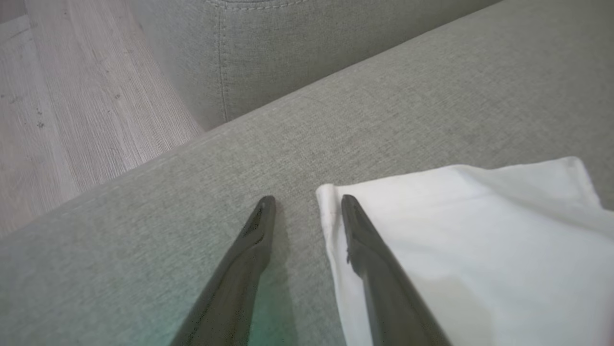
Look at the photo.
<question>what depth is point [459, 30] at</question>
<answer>Looks like 0.162 m.</answer>
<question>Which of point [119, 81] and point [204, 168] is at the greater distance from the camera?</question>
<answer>The more distant is point [119, 81].</answer>
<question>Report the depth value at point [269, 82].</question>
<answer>Close to 0.224 m.</answer>
